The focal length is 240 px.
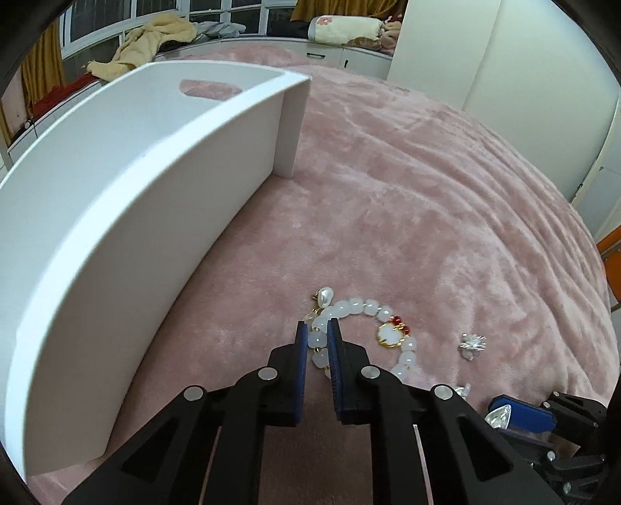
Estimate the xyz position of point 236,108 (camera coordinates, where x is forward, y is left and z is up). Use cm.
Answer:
(8.7, 3.5, 7.3)

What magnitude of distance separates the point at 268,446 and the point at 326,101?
425 millimetres

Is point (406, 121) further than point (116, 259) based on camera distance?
Yes

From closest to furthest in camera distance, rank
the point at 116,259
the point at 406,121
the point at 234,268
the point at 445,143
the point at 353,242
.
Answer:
the point at 116,259 < the point at 234,268 < the point at 353,242 < the point at 445,143 < the point at 406,121

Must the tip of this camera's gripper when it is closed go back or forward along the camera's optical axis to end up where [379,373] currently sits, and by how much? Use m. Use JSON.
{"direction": "back", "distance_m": 0.055}

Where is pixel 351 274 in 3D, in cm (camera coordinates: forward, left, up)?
(15.9, -2.5, -0.5)

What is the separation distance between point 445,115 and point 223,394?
0.57 m

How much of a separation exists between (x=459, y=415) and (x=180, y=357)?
13.8 centimetres

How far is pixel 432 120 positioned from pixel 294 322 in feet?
1.43

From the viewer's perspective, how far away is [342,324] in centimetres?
14.1

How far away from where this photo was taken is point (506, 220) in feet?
0.71

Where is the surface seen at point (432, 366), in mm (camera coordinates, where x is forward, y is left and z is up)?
(129, -75, -62)

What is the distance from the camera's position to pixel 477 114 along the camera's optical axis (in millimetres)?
756

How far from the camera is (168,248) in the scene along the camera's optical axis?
0.10m

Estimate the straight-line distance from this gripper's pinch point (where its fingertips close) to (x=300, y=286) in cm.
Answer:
3.2

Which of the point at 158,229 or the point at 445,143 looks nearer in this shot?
the point at 158,229

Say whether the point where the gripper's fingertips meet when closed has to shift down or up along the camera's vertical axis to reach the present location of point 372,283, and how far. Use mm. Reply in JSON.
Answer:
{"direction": "up", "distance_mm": 24}

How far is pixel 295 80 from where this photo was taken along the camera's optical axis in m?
0.12

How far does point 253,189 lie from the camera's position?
18.3 cm

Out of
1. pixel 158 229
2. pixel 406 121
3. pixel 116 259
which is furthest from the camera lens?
pixel 406 121

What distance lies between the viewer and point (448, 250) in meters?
0.18

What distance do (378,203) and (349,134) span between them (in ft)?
0.41

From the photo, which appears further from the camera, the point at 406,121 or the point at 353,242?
the point at 406,121

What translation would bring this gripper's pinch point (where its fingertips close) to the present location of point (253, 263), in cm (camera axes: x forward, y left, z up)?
(2.5, 3.9, 3.8)

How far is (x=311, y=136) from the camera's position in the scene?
0.24 m

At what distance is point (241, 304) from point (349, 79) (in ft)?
1.89

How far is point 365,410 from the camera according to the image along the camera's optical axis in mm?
64
